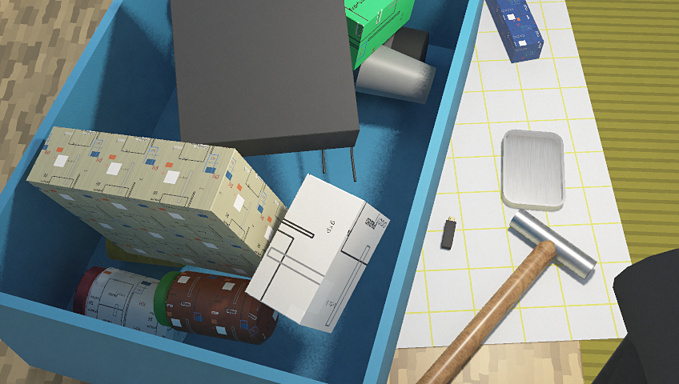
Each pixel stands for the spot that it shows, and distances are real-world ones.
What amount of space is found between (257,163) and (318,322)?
344mm

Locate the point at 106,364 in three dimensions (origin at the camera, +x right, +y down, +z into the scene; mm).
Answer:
(-235, 174, 798)

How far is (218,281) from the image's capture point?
812mm

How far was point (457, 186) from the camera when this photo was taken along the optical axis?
1027mm

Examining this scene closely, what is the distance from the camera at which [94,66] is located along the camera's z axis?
873 mm

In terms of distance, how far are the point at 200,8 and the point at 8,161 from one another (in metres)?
0.403

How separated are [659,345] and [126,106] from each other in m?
0.765

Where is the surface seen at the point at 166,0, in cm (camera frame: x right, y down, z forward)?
(-22.2, -24.5, 101.5)

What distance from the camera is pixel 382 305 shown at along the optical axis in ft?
3.090

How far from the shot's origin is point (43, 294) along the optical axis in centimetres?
88.3

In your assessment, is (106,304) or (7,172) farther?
(7,172)

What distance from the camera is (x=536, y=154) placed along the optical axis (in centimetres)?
104.7

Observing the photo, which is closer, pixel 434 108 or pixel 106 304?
pixel 106 304

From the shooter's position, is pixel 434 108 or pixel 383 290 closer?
pixel 383 290

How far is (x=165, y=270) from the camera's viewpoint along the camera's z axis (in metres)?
0.969

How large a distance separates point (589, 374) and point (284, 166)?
3.713ft

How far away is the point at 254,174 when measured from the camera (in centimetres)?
73.2
